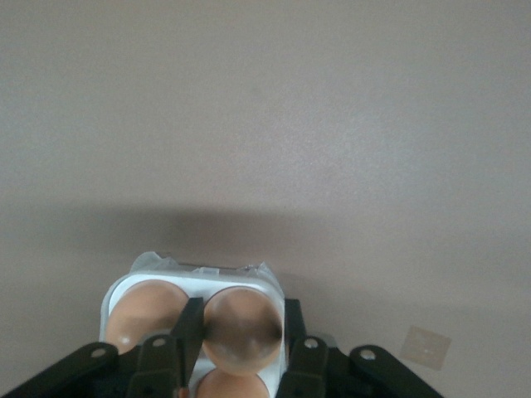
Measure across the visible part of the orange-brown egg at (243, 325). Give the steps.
Real span ≈ 4.1 cm
Endpoints: (243, 287), (243, 375)
Span in pixels = 375 - 287 = 88 px
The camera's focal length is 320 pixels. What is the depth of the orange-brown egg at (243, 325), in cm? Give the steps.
Distance = focal length * real span / span in pixels = 320 * 4.1 / 88 = 14.9 cm
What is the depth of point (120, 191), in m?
0.207
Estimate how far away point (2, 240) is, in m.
0.208
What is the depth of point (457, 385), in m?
0.210
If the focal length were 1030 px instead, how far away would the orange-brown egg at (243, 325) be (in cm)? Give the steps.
Distance = focal length * real span / span in pixels = 1030 * 4.1 / 88 = 48.0 cm
